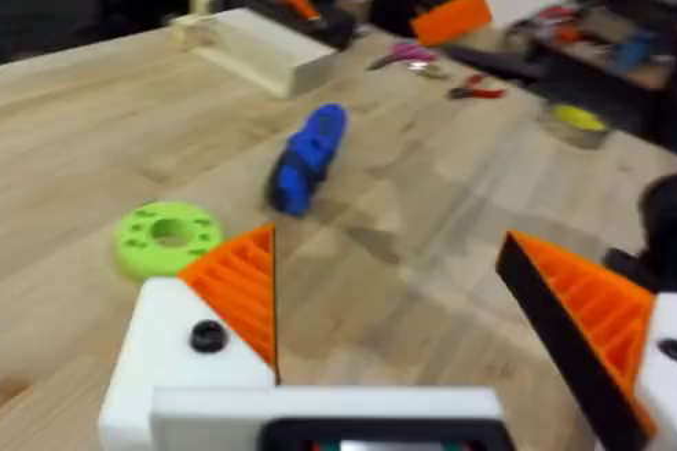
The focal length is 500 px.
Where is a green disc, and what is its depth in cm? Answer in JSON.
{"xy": [169, 233], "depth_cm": 44.6}
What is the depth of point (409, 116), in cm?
73.5
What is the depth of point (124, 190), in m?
0.487
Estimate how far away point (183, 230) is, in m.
0.443
